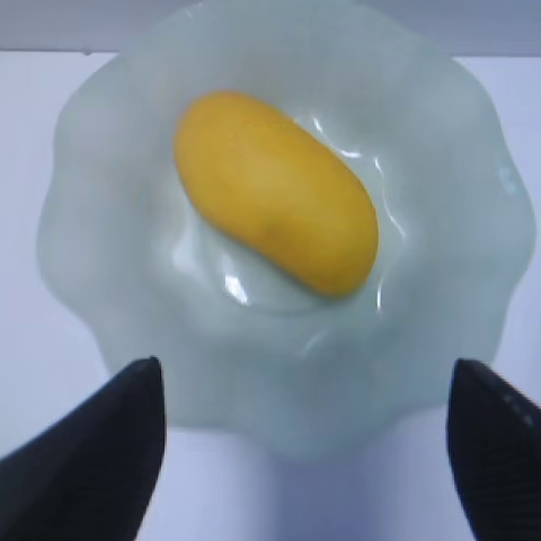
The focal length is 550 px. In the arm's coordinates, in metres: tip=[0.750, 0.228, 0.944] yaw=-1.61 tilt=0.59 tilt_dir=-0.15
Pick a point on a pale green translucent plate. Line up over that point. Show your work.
Pale green translucent plate: pixel (286, 366)
Going straight down, the gripper lands at: (276, 383)
Error right in the picture ≈ 0.005 m
Error up in the picture ≈ 0.007 m
Picture right, in the arm's axes = (cos(yaw), sin(yaw)) = (cos(-1.61), sin(-1.61)) = (-0.039, -0.999)
Picture up, in the arm's axes = (-sin(yaw), cos(yaw)) = (0.999, -0.039)
Move = error right * picture right + error up * picture up = 0.005 * (-0.039, -0.999) + 0.007 * (0.999, -0.039) = (0.007, -0.005) m
Target = tip + move = (0.750, 0.228) + (0.007, -0.005) = (0.757, 0.223) m
Distance to move = sqrt(0.007^2 + (-0.005)^2) = 0.009 m
Lined up to begin with (within 0.02 m)? 0.009 < 0.02, so yes
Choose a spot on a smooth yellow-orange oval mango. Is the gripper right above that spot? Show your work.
Smooth yellow-orange oval mango: pixel (259, 177)
Going straight down, the gripper lands at: (276, 383)
Error right in the picture ≈ -0.009 m
Error up in the picture ≈ 0.087 m
Picture right, in the arm's axes = (cos(yaw), sin(yaw)) = (cos(-1.61), sin(-1.61)) = (-0.039, -0.999)
Picture up, in the arm's axes = (-sin(yaw), cos(yaw)) = (0.999, -0.039)
Move = error right * picture right + error up * picture up = -0.009 * (-0.039, -0.999) + 0.087 * (0.999, -0.039) = (0.087, 0.006) m
Target = tip + move = (0.750, 0.228) + (0.087, 0.006) = (0.837, 0.234) m
Distance to move = sqrt(0.087^2 + 0.006^2) = 0.087 m
Lined up (within 0.02 m)? 0.087 >= 0.02, so no
